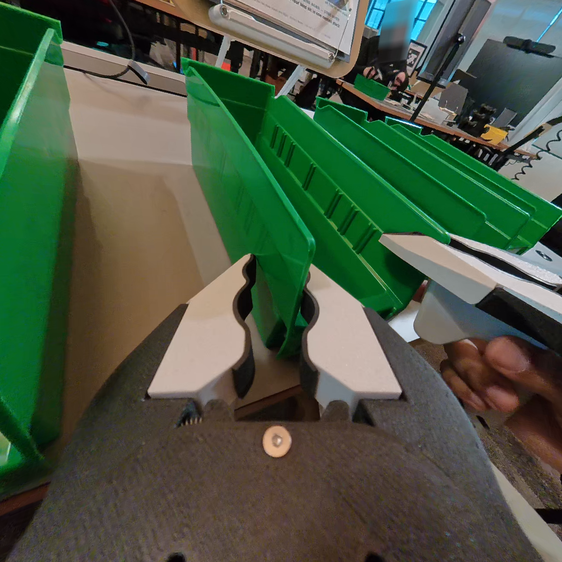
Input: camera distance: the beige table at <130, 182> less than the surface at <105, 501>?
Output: no
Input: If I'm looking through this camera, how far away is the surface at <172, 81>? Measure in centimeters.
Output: 51.4 centimeters
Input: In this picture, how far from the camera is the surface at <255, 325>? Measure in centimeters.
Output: 18.0 centimeters
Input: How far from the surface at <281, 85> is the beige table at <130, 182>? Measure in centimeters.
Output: 468.8 centimeters
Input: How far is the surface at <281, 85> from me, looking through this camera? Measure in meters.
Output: 3.806 meters
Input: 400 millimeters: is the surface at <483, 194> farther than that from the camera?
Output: no
